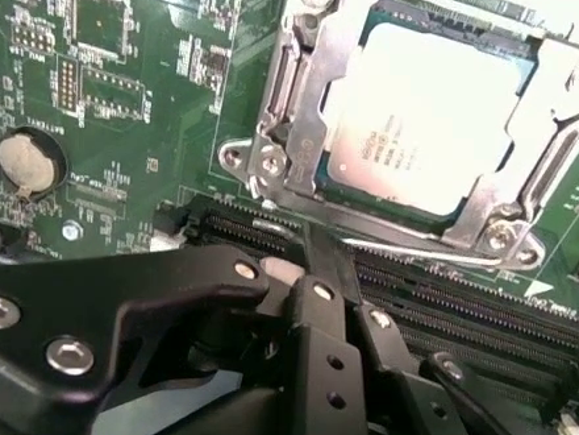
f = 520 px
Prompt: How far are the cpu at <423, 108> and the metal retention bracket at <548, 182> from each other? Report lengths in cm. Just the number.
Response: 4.1

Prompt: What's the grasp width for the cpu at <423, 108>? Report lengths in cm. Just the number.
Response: 4.9

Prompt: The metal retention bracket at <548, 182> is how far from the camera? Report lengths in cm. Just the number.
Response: 14.2

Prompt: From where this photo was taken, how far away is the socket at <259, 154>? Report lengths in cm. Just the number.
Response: 15.3

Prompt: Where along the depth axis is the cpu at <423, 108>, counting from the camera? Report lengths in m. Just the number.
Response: 0.135

